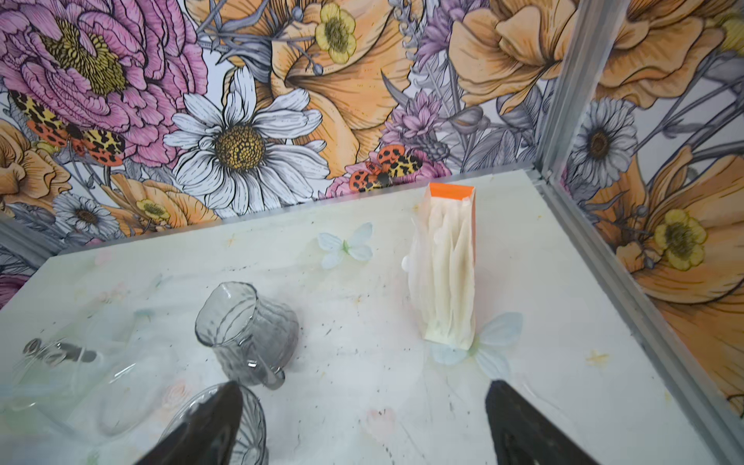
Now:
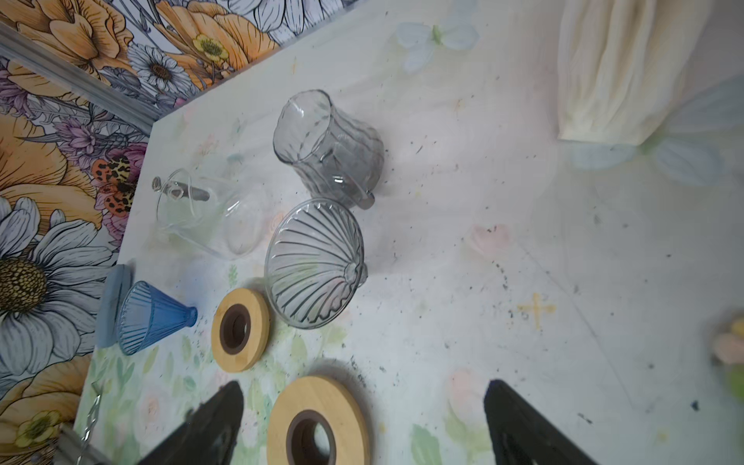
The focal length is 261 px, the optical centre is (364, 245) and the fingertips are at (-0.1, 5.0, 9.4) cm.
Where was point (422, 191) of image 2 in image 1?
[328, 370]
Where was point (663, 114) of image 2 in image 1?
[472, 333]
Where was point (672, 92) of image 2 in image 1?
[472, 324]
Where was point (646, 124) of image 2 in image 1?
[466, 338]
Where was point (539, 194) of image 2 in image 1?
[414, 382]
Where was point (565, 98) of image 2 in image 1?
[422, 313]
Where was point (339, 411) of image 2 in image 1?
out of view
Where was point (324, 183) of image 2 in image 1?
[238, 362]
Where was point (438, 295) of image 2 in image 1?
out of view
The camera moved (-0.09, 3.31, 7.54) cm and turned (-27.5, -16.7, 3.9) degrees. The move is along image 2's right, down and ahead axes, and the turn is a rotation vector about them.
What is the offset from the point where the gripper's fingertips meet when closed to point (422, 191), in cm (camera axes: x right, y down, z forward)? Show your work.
Same point in image 1: (328, 370)
Lens distortion: small, but non-square pixels can throw off triangulation
Depth by eye ≈ 28.6 cm
Right of the camera ≈ 6.3 cm
Down from the camera ≈ -5.6 cm
From the fingertips = (right, down, depth) - fingertips = (6.3, -5.6, 28.6) - (-0.1, 5.0, 9.4) = (6.4, -10.6, 19.2) cm
Would closing now pinch that exact spot? no
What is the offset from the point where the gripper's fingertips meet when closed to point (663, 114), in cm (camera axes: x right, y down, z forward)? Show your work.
Same point in image 1: (472, 333)
Lens distortion: small
Corrected for the turn = (472, 333) rotated by (27.5, 16.7, -3.9) degrees = (573, 196)
Shift in x = 573 - 663 = -90 px
Pixels from centre = 573 - 364 = 209 px
Depth = (focal length * move right - pixels from centre * move ahead) / shift = (261 * (-0.09) - 209 * 7.54) / (-90) = (-23.49 - 1575.86) / (-90) = -1599.35 / (-90) = 17.8 cm
Right of the camera ≈ 20.4 cm
Down from the camera ≈ -8.5 cm
From the fingertips = (right, down, depth) - fingertips = (20.4, -8.5, 17.8) - (-0.1, 5.0, 9.4) = (20.5, -13.5, 8.4) cm
Would closing now pinch that exact spot? no
